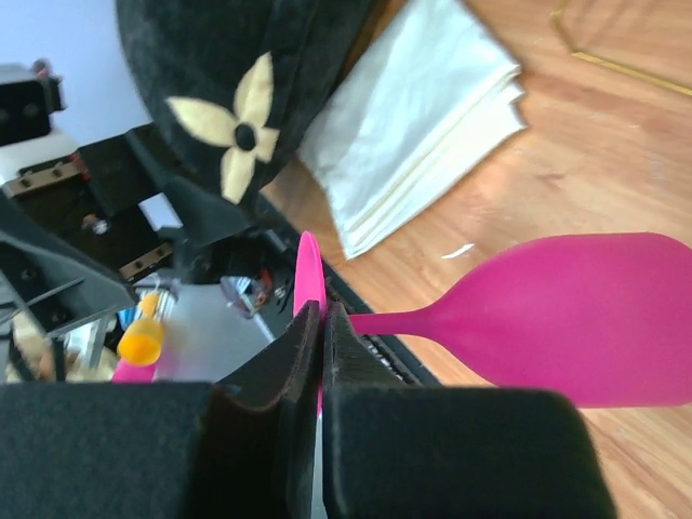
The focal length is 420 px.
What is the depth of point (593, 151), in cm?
30.5
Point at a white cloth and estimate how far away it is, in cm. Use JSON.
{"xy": [422, 108], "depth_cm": 40.7}
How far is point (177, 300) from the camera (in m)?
0.90
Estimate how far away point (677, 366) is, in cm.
15.2
